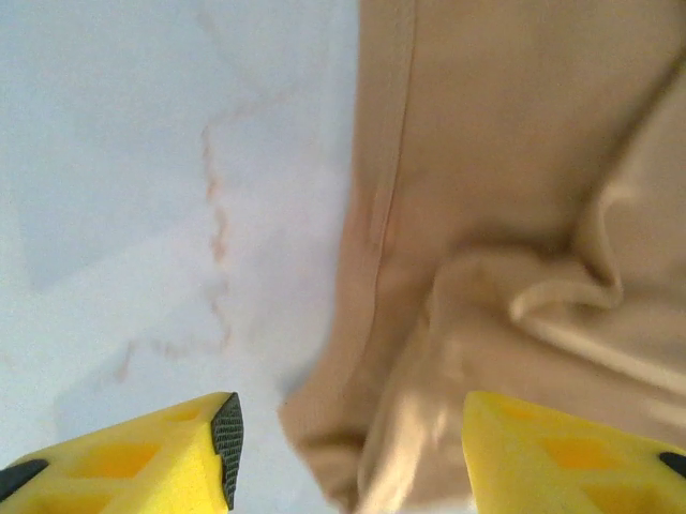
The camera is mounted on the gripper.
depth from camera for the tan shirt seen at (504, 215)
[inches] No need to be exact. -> 5 inches.
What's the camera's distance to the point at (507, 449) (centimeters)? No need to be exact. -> 7 centimeters.
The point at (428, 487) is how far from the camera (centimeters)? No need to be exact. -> 14 centimeters.
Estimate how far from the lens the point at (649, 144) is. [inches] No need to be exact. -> 4 inches.
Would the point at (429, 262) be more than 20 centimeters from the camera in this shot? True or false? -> False.
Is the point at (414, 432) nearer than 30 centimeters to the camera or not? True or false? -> True.
